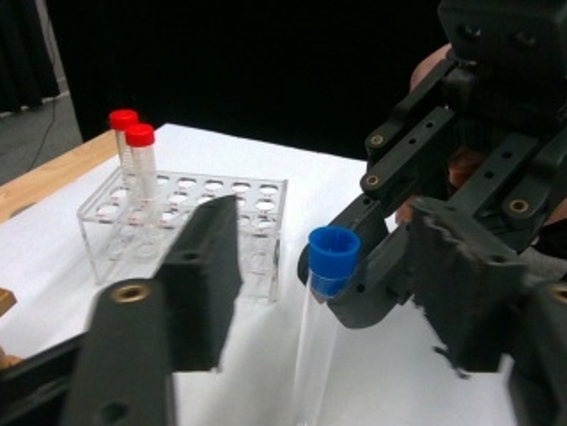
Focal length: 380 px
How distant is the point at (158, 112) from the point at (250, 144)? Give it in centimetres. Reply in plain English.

I'd say 98.4 cm.

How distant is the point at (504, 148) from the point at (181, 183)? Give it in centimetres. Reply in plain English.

I'd say 26.3 cm.

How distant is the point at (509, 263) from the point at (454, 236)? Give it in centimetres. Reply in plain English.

I'd say 1.4 cm.

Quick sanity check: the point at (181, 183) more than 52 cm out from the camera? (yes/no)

No

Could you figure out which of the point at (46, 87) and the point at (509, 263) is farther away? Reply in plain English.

Looks like the point at (46, 87).

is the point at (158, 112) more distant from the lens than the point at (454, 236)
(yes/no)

Yes

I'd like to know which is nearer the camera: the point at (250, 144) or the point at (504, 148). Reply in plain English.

That's the point at (504, 148).

